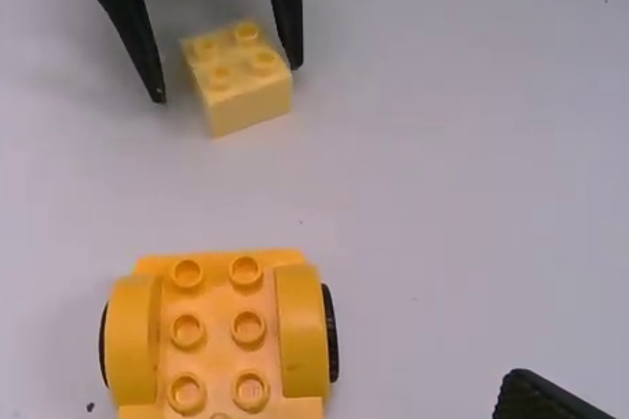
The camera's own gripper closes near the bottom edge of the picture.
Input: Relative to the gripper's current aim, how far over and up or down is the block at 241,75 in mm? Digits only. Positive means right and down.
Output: (1, -31)
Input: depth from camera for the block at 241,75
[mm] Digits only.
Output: 192
